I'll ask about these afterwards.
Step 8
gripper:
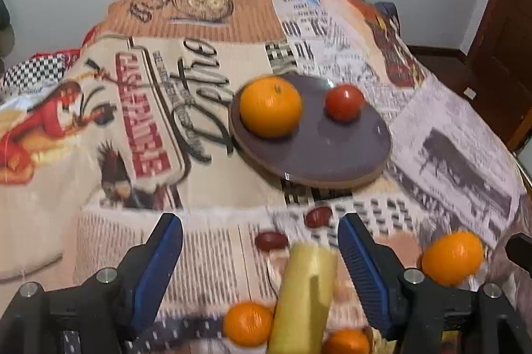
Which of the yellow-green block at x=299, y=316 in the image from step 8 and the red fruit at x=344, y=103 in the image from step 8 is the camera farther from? The red fruit
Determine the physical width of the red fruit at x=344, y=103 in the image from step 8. Approx. 4.7 cm
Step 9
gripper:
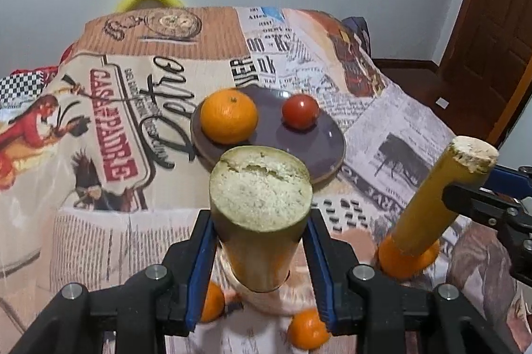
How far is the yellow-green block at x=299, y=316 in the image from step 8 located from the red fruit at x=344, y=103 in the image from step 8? Approx. 24.6 cm
